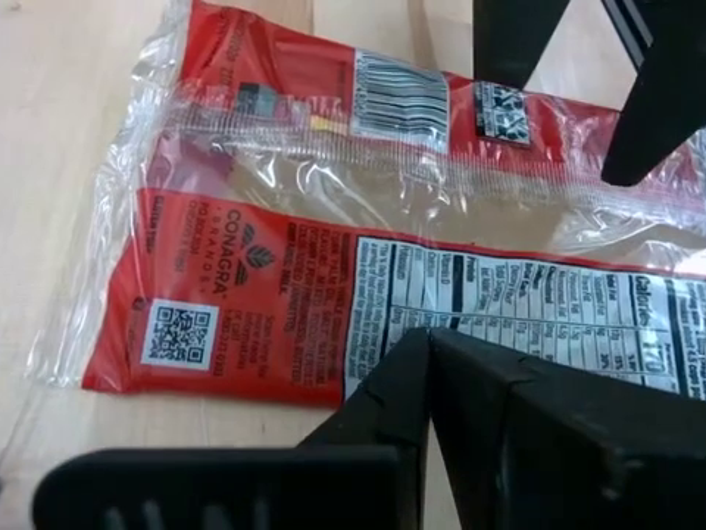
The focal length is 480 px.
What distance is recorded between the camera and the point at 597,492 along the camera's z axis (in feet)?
0.12

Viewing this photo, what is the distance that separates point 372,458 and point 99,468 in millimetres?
20

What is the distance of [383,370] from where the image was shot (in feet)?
0.27

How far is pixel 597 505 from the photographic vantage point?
3.6cm

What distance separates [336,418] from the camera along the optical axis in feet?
0.22

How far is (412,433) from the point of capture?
0.06 metres

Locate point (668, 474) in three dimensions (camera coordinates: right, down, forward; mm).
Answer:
(23, 15, 33)

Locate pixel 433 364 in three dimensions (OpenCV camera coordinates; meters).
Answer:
(0.015, 0.019, 0.090)

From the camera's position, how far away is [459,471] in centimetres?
7.3

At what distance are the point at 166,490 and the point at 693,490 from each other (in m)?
0.04

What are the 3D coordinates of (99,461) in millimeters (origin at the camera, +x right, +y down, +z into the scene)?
(-19, 14, 36)

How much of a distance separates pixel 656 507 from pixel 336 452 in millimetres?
24

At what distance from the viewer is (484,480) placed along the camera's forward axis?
0.06 meters

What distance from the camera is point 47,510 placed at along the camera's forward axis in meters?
0.04

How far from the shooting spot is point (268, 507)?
3.6cm
